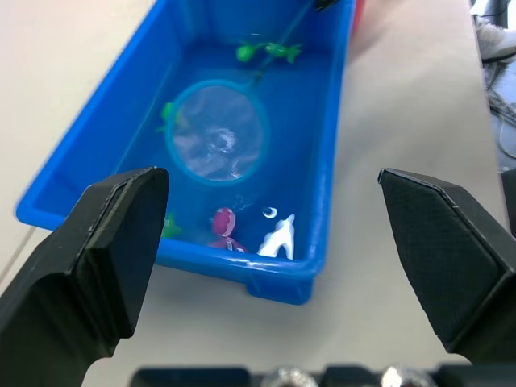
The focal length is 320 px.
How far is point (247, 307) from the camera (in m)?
0.22
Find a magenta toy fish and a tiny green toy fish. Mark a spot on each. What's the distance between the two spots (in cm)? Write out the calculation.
Magenta toy fish: at (224, 221), depth ≈ 23.6 cm
Tiny green toy fish: at (276, 50), depth ≈ 32.1 cm
Difference across the image ≈ 17.2 cm
Depth difference = 32.1 − 23.6 = 8.5 cm
Distance = √(difference across the image² + depth difference²) = √(17.2² + 8.5²) = 19.2 cm
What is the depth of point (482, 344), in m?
0.06
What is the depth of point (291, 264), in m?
0.17
